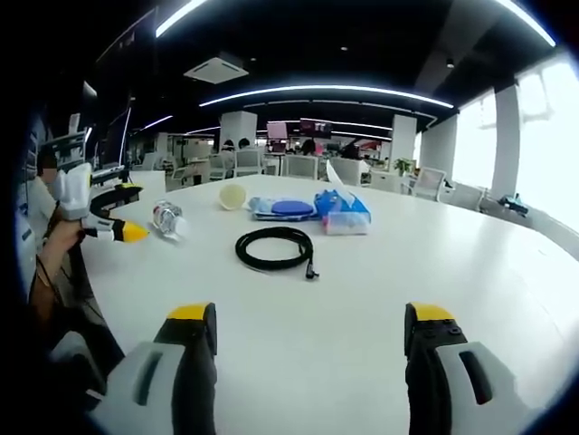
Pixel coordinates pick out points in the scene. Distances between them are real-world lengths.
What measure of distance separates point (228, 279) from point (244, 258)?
4.6 cm

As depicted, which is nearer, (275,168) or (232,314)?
(232,314)

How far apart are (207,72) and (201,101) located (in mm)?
1690

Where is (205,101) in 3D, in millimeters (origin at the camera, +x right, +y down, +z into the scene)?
(-2787, -3372, 4110)

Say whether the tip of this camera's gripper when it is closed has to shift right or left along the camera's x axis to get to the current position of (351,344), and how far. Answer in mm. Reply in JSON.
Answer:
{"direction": "right", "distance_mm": 33}

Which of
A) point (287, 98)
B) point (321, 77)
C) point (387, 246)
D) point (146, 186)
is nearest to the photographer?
point (387, 246)

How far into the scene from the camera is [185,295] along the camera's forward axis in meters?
0.18

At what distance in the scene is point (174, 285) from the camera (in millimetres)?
195

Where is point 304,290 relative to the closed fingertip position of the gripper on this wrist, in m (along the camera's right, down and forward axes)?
(-0.011, 0.030, 0.098)

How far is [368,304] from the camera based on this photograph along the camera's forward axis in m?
0.20

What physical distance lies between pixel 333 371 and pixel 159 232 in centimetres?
40.9

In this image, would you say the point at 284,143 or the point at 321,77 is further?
the point at 284,143

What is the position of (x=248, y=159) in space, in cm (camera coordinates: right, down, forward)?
(-111.6, -123.9, 356.8)

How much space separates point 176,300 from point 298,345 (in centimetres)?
14.8

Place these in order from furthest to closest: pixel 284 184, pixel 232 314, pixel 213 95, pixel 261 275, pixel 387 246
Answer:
pixel 213 95 → pixel 284 184 → pixel 387 246 → pixel 261 275 → pixel 232 314

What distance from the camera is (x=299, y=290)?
22.5 centimetres

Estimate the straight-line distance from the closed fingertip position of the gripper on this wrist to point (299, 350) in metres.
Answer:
0.06

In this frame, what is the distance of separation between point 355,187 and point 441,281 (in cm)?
89.5

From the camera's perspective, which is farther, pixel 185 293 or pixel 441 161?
pixel 441 161

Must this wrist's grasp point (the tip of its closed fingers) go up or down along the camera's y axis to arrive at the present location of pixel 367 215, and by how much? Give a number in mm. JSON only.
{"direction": "up", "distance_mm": 68}

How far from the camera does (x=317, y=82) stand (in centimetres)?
368.0

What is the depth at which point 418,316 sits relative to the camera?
81 mm

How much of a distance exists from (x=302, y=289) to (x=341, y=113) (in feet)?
20.40

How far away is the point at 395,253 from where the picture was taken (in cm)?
33.0

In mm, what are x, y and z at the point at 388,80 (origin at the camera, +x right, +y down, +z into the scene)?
(1912, -3201, 3158)

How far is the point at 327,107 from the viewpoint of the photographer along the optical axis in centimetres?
520.3

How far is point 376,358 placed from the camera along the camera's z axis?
131mm
